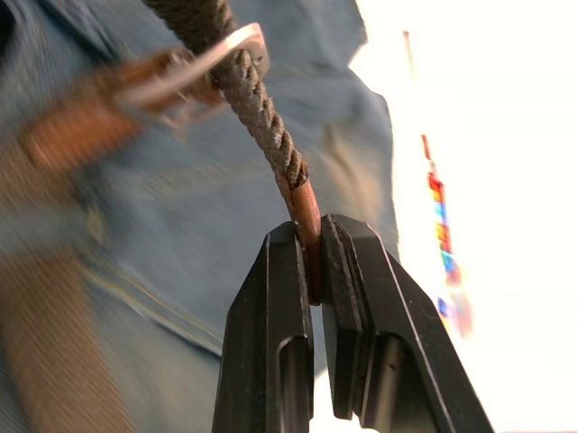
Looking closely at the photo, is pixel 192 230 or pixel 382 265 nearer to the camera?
pixel 382 265

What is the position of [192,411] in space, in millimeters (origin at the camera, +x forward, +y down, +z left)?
(159, 89, 42)

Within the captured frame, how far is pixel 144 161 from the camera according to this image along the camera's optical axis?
0.161 metres

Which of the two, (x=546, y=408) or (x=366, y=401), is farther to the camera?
(x=546, y=408)

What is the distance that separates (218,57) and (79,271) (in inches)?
4.05

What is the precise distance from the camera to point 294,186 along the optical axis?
7.8 cm

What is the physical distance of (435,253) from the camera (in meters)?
0.525

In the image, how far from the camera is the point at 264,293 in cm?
6.6

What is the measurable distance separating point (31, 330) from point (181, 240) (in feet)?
0.241

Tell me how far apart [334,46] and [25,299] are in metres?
0.305

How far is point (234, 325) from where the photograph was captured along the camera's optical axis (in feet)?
0.205

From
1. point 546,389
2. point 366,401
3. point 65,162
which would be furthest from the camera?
point 546,389

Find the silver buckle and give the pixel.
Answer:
(194, 68)

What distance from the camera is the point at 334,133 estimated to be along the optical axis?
298mm

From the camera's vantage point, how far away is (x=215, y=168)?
19.6 cm

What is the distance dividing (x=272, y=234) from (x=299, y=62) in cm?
22.5

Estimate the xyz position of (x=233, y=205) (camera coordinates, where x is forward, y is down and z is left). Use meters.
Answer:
(0.204, -0.004, 0.030)

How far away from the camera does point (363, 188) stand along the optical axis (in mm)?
337
